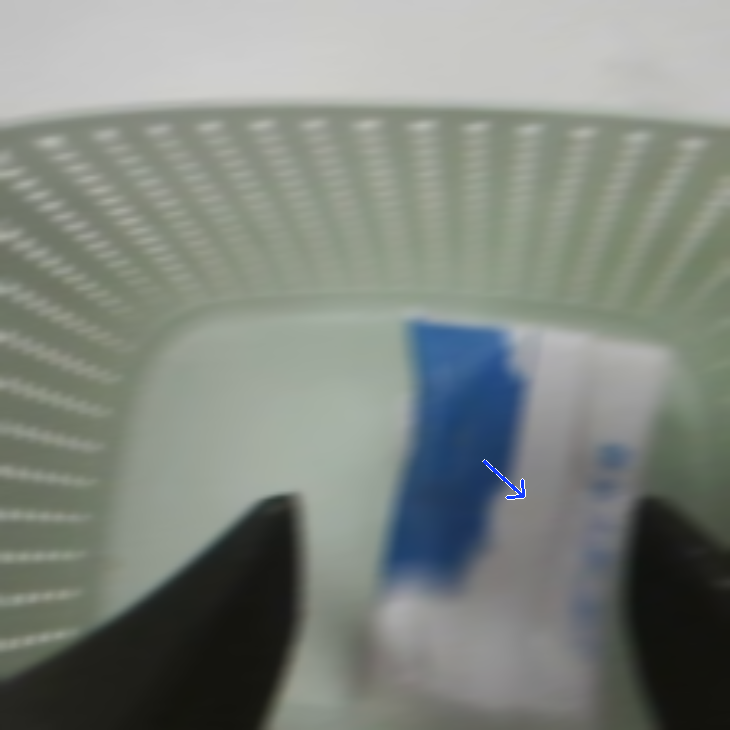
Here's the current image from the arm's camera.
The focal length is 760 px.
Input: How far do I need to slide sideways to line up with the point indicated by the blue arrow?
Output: Should be 19 mm to the right.
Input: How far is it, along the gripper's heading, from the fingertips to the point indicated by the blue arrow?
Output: The point indicated by the blue arrow: 91 mm.
